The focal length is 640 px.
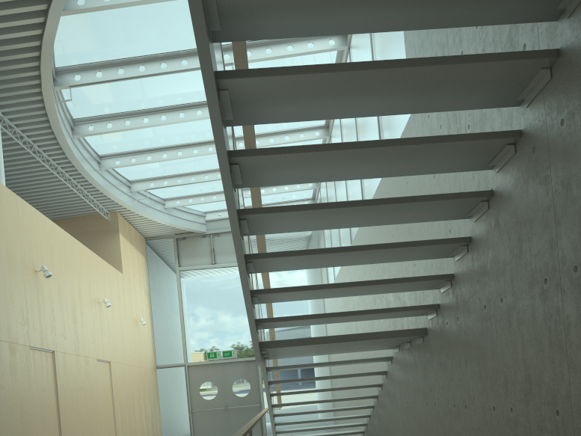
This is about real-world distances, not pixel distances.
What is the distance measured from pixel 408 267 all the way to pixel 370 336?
1.01 m

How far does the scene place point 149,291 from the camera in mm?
17570

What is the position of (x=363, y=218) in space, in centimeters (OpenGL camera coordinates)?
(46, -1, -412)

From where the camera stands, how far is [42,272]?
9564mm

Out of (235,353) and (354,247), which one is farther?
(235,353)

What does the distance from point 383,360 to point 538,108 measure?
15.2 ft

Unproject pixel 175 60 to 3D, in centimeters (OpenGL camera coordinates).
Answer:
(-161, 212, -989)

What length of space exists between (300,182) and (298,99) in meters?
0.72

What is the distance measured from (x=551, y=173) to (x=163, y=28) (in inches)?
278

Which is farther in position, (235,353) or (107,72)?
(235,353)

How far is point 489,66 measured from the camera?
121 inches

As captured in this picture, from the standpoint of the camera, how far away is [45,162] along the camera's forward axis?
11.6 meters

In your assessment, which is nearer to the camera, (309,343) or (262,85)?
(262,85)

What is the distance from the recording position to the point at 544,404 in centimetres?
311

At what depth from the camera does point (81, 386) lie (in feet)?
34.2

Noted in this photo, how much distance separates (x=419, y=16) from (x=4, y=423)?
22.2 feet

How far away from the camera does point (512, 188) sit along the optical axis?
11.8ft

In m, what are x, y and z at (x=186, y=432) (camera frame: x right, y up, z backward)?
(-2.86, -5.70, -16.53)

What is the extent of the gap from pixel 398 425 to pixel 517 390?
3.94 meters

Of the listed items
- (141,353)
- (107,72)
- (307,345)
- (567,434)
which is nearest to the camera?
(567,434)

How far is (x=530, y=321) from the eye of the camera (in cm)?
332

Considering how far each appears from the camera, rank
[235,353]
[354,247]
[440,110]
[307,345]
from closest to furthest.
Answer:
[440,110]
[354,247]
[307,345]
[235,353]

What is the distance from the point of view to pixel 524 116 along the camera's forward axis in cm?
344
